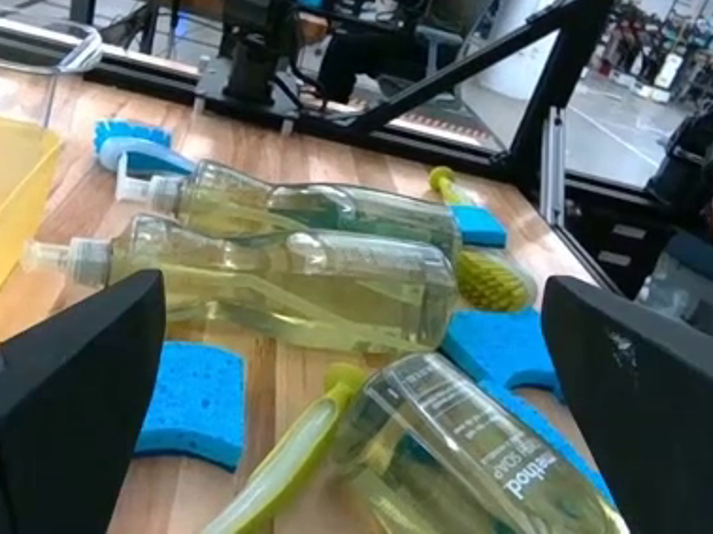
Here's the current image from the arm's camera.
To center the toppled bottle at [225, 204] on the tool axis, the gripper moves 0.070 m left and 0.090 m down.
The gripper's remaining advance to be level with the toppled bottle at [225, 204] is 0.294 m.
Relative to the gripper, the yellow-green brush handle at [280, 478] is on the left.
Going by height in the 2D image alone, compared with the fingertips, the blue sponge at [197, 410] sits lower.
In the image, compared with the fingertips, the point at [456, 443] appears lower.
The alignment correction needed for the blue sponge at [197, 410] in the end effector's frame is 0.068 m left and 0.147 m down.
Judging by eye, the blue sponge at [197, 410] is 0.305 m from the camera.
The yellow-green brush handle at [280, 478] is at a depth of 0.288 m.
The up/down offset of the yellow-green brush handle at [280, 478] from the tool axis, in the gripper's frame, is 0.167 m down.
